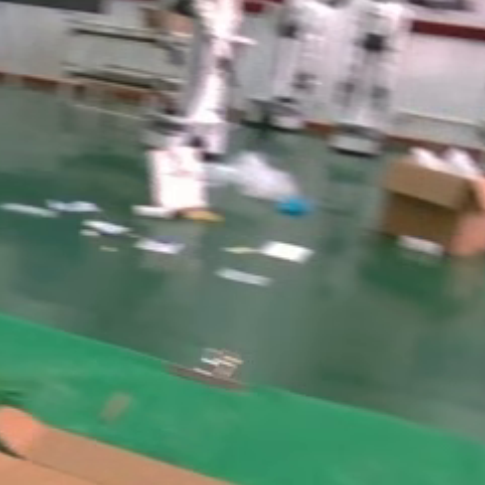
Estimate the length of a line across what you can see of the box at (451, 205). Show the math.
True size ~ 34.9 cm
Edges: (443, 247), (458, 176)
Apparent size = sqrt((458 - 443)**2 + (247 - 176)**2) = 73 px
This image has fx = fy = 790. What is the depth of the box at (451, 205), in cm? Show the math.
Depth = focal length * true size / apparent size = 790 * 34.9 / 73 = 377.7 cm
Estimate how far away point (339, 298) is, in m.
3.267
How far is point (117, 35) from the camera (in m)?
6.109
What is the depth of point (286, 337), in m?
2.864
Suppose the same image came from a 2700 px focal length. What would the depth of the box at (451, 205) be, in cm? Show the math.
Depth = focal length * true size / apparent size = 2700 * 34.9 / 73 = 1290.8 cm
